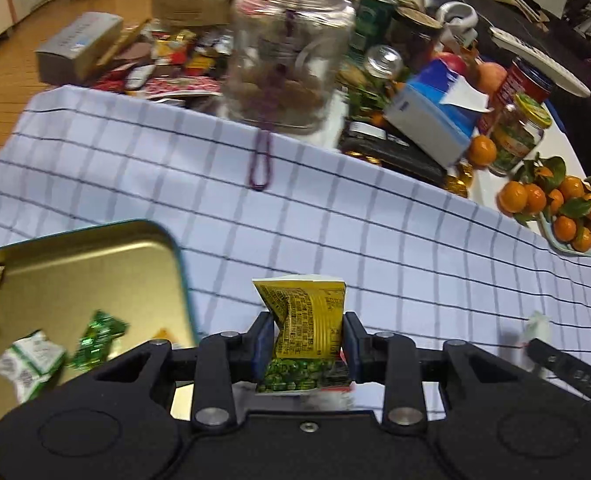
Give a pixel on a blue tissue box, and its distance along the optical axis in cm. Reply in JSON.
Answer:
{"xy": [430, 115], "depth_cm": 32.4}

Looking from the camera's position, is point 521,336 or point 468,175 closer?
point 521,336

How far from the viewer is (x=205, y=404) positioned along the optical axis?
0.212 ft

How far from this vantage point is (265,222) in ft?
0.995

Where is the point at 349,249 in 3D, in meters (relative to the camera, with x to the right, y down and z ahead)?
(0.052, 0.009, 0.309)

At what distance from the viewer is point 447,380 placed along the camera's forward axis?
82 millimetres

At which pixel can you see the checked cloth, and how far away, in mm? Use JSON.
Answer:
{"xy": [351, 229], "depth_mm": 315}

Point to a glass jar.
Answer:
[290,54]

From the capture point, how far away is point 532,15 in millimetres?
992

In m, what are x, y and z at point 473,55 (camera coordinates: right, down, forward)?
(0.367, -0.390, 0.533)

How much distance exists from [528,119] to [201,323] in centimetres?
45.1

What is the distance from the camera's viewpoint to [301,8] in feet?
0.699

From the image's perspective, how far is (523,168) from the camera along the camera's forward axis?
0.393 meters

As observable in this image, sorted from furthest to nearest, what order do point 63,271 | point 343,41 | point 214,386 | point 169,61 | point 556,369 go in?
1. point 169,61
2. point 343,41
3. point 63,271
4. point 556,369
5. point 214,386

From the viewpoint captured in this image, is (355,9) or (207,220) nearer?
(207,220)

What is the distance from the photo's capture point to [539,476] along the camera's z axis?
33mm

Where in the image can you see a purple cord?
(263, 160)

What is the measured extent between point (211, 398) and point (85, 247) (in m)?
0.256

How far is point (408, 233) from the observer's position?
1.064 feet

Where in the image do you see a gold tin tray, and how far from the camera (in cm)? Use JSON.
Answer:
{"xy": [87, 273], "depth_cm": 25.2}

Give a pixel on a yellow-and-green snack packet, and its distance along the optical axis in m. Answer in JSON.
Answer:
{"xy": [304, 317], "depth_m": 0.143}

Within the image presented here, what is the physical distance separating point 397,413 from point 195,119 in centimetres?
30.1

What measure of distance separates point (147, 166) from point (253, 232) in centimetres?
12.2
